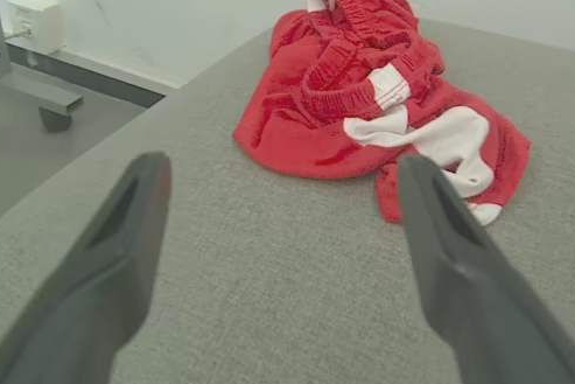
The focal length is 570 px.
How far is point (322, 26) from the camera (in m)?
0.418
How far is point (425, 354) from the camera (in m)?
0.232
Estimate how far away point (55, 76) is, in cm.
104.5
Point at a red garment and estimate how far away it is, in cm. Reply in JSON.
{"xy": [352, 99], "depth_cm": 31.8}
